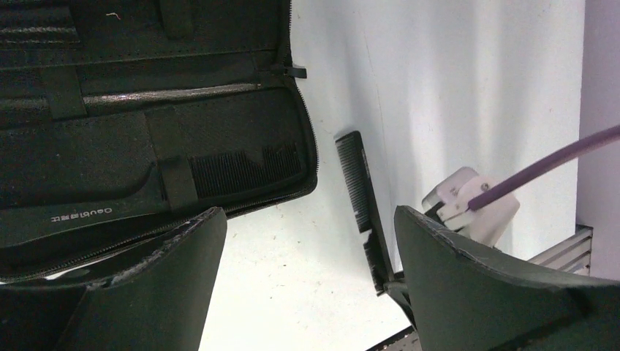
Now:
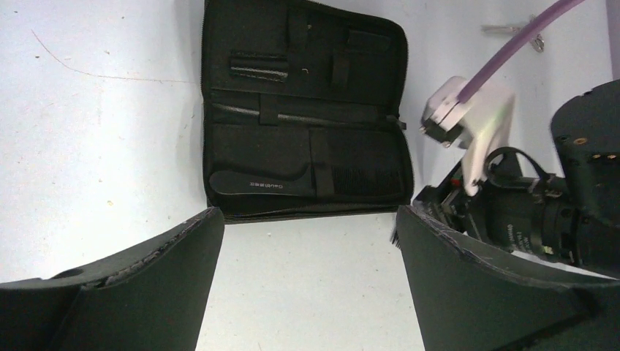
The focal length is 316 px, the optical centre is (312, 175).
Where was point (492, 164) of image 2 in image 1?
moved
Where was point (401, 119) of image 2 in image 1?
[297, 64]
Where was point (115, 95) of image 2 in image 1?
out of view
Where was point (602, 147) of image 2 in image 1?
moved
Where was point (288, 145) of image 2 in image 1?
[113, 144]
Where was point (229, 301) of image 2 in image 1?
out of view
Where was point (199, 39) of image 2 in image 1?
out of view
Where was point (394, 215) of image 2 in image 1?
[301, 196]
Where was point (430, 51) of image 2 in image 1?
out of view
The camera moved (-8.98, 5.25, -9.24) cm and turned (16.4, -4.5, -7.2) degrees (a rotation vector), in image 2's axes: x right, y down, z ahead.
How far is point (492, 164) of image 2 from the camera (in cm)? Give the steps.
Same point in image 1: it moved, so can't triangulate
Depth by eye ≈ 23.4 cm
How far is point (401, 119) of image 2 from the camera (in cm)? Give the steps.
Same point in image 1: (297, 64)
Lens distortion: small
Without the rotation = (297, 64) rotated by (-16.4, 4.5, 7.2) degrees = (330, 159)
Shift in x = 330 − 401 = -71 px
Pixels from centre = 330 − 312 = 18 px
Depth = (focal length × move right − pixels from centre × move ahead) ÷ shift = (316 × (-8.98) − 18 × (-9.24)) ÷ (-71) = (-2837.68 − (-166.32)) ÷ (-71) = -2671.36 ÷ (-71) = 37.6 cm
